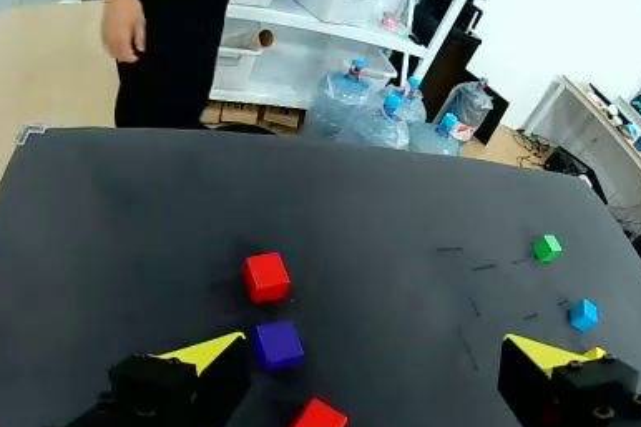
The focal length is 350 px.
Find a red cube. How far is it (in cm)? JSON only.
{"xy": [266, 278], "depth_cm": 27.2}
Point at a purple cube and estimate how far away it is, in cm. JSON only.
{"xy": [278, 344], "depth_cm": 23.9}
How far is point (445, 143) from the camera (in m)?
1.447
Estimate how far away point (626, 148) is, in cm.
202.7
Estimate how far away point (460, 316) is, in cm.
36.3
